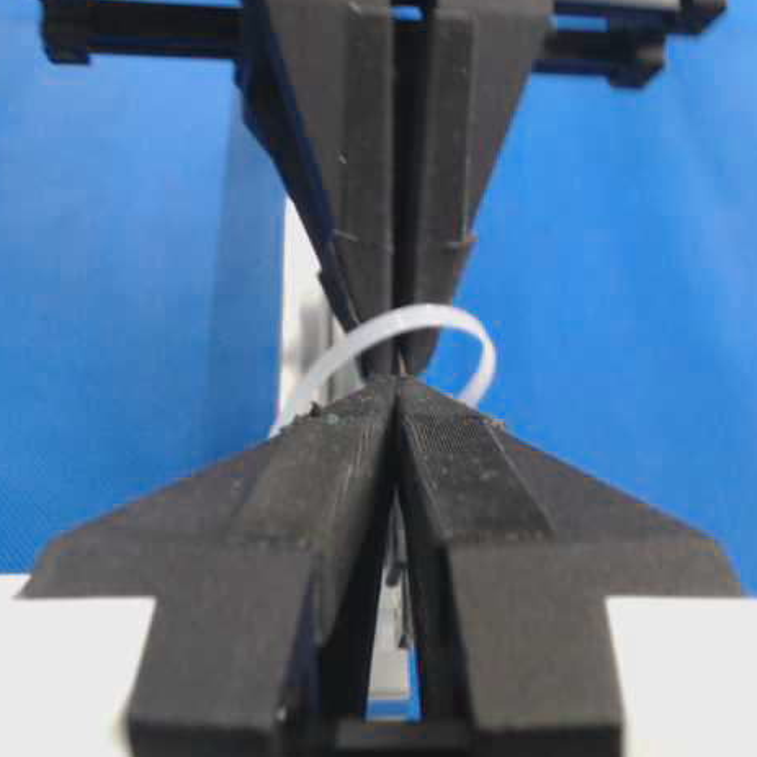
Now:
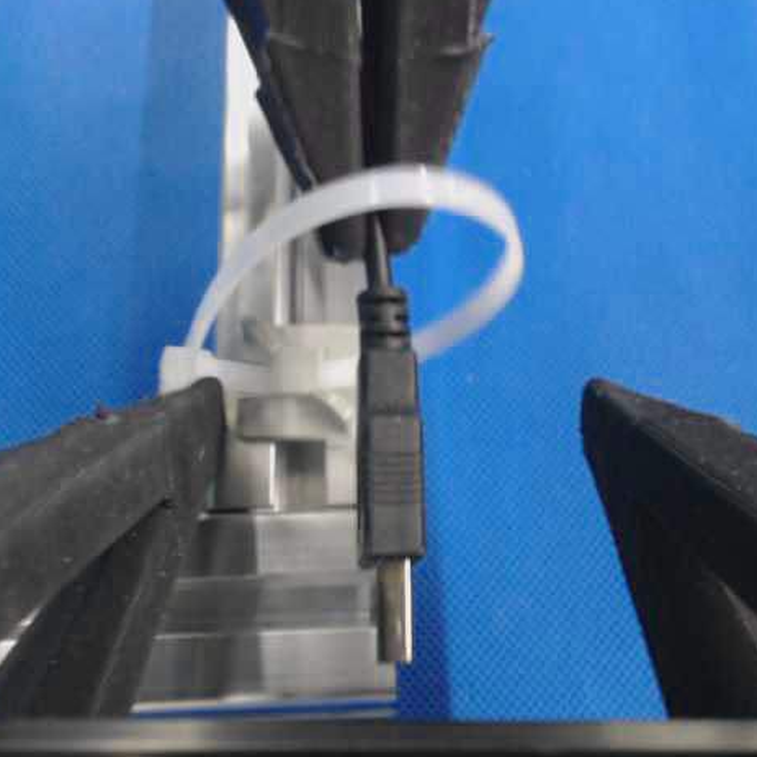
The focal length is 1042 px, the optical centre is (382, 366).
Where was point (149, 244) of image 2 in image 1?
[217, 393]
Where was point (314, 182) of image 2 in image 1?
[359, 323]
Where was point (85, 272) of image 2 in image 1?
[167, 412]
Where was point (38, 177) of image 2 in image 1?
[131, 344]
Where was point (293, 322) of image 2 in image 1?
hidden
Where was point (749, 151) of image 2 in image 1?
[675, 335]
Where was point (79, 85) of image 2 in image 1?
[163, 279]
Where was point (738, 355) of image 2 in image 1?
[670, 482]
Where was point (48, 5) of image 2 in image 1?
[140, 222]
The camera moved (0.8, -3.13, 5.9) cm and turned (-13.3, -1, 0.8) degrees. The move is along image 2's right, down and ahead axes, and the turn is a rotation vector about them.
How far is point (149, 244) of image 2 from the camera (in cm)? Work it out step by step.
Match in image 1: (217, 393)
Lens distortion: small
Without the rotation = (217, 393) rotated by (13.3, 1, -0.8) degrees = (231, 151)
Parallax in y = 151 - 244 = -93 px
Pixels from centre = 151 - 366 = -215 px
Depth = (focal length × move down - pixels from centre × move ahead) / parallax = (1042 × (-3.13) - (-215) × 5.9) / (-93) = (-3261.46 - (-1268.5)) / (-93) = -1992.96 / (-93) = 21.4 cm
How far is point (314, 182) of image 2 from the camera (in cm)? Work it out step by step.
Match in image 1: (359, 323)
Lens distortion: small
Without the rotation = (359, 323) rotated by (13.3, 1, -0.8) degrees = (374, 74)
Parallax in y = 74 - 182 = -108 px
Pixels from centre = 74 - 366 = -292 px
Depth = (focal length × move down - pixels from centre × move ahead) / parallax = (1042 × (-3.13) - (-292) × 5.9) / (-108) = (-3261.46 - (-1722.8)) / (-108) = -1538.66 / (-108) = 14.2 cm
